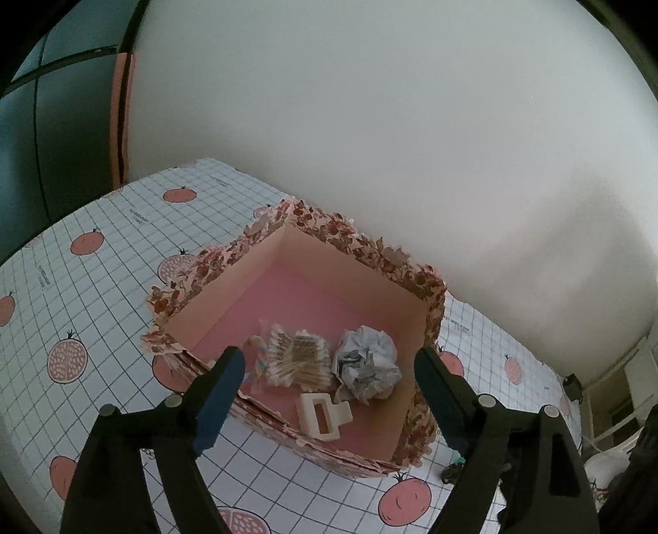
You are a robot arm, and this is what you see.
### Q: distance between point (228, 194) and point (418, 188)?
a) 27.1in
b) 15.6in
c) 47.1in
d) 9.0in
b

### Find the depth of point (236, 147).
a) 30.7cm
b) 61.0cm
b

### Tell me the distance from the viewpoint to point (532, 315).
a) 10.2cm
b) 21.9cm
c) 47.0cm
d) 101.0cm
c

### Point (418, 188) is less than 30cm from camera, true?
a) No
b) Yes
a

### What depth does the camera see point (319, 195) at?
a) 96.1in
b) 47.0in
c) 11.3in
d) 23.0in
d

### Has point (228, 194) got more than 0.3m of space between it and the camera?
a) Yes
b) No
a

